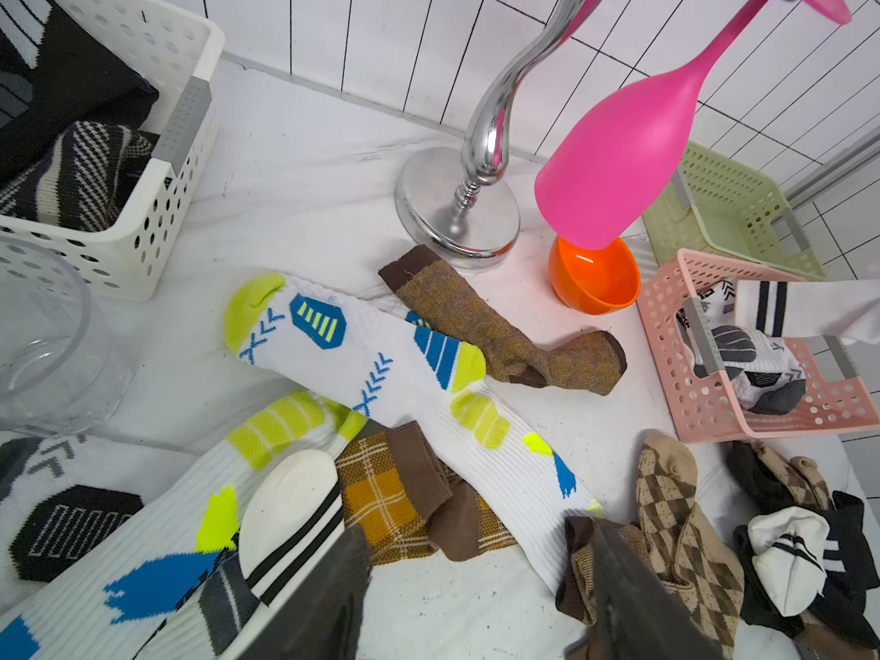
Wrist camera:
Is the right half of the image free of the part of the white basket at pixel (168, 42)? yes
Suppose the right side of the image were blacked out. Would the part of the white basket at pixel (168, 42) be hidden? no
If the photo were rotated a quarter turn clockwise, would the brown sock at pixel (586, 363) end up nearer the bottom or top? bottom
